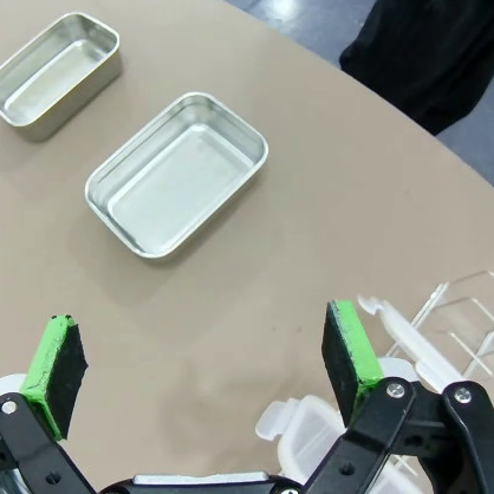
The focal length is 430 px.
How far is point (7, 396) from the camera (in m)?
0.092
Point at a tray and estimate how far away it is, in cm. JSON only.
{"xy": [186, 163], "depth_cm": 51.3}
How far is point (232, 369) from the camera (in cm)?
42.5
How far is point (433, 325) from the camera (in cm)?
41.5
